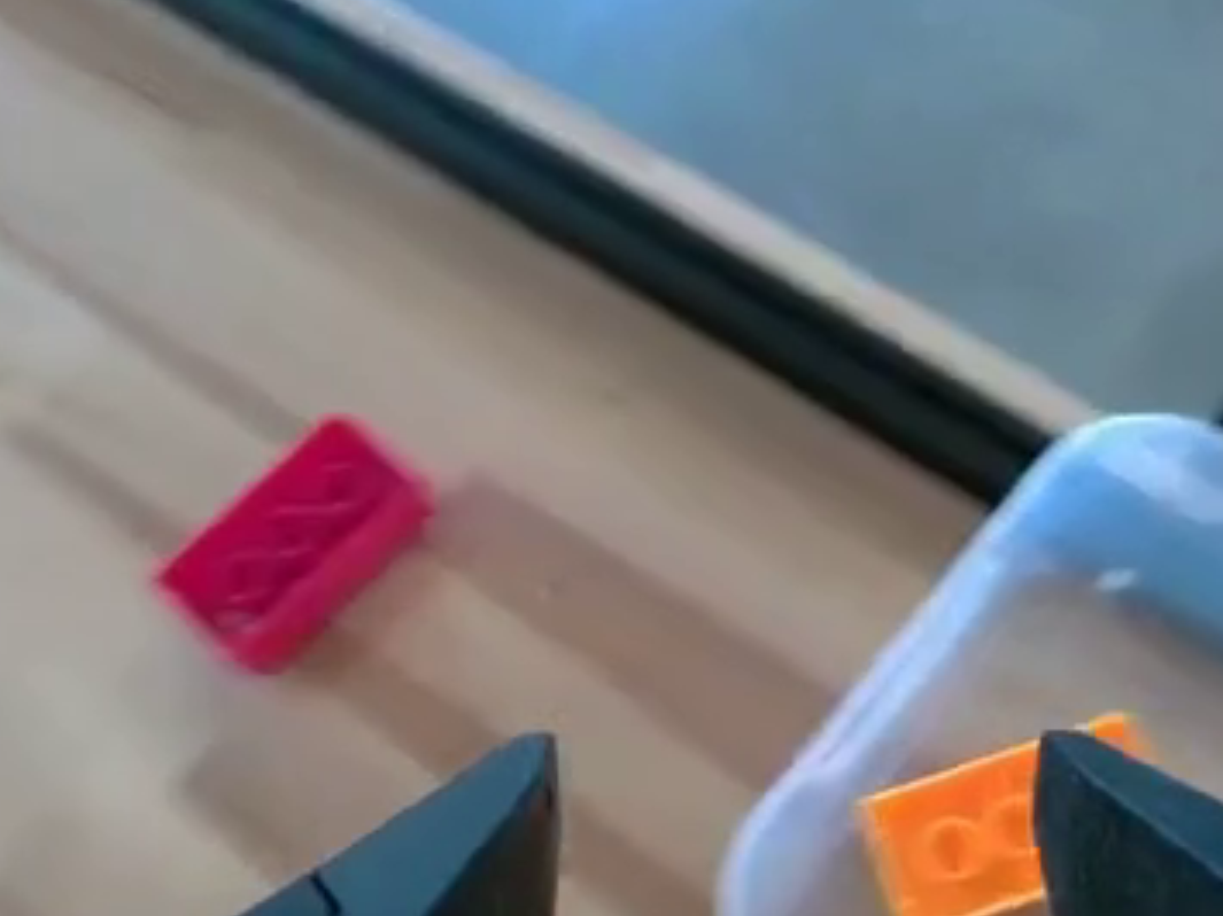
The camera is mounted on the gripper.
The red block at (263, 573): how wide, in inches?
1.4 in
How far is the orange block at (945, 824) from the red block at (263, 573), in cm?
18.0 cm
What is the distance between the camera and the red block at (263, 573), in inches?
11.3 in
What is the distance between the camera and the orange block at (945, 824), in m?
0.247 m
